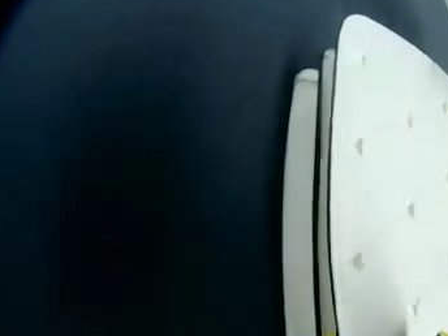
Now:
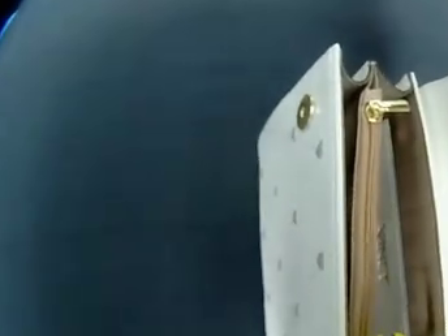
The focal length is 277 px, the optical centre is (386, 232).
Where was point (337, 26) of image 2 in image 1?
[377, 3]
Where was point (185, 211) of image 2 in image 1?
[216, 148]
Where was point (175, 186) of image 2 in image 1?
[202, 111]
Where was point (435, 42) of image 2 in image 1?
[442, 38]
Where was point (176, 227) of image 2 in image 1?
[200, 169]
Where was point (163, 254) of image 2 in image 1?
[174, 210]
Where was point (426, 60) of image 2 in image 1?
[438, 52]
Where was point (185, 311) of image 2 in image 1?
[209, 306]
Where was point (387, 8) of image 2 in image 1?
out of view
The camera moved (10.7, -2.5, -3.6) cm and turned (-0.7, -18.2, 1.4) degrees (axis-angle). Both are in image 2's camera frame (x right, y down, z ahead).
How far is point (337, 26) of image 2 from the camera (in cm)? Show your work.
Same point in image 1: (377, 3)
Lens distortion: too large to triangulate
Depth ≈ 25.3 cm
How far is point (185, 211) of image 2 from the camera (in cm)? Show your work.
Same point in image 1: (216, 148)
Lens distortion: too large to triangulate
Depth ≈ 16.9 cm
